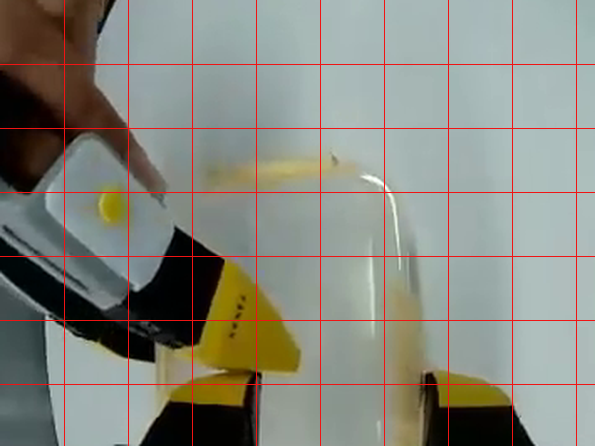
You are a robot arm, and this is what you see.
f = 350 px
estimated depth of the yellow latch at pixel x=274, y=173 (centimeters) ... 23.7
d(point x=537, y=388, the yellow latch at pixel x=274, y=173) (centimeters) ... 21.6
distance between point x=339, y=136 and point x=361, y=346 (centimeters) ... 13.3
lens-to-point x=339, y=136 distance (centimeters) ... 22.7
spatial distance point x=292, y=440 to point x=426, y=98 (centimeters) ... 23.9
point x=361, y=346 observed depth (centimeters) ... 19.3
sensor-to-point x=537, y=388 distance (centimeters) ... 15.2
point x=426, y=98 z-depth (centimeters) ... 21.4
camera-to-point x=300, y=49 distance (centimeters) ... 25.6
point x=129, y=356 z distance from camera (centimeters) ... 13.8
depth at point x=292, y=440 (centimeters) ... 19.1
